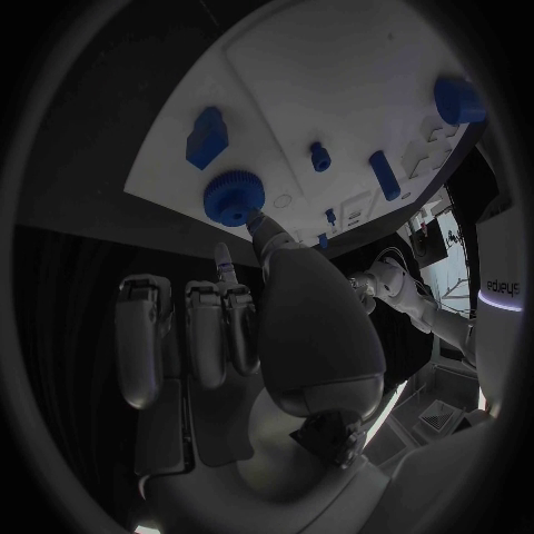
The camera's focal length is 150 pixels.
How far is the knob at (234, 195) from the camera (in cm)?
12.1
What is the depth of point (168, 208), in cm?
12.8
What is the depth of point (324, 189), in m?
0.141
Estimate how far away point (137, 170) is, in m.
0.075
